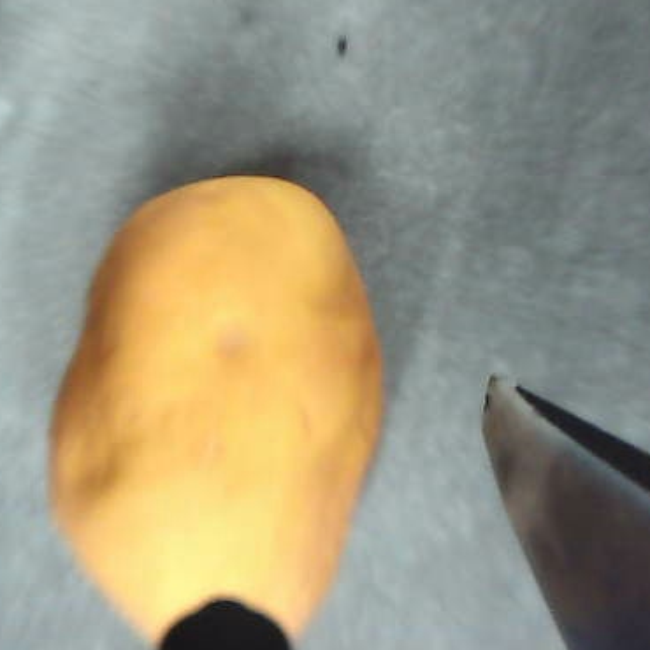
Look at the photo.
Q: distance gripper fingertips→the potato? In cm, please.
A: 0.3 cm
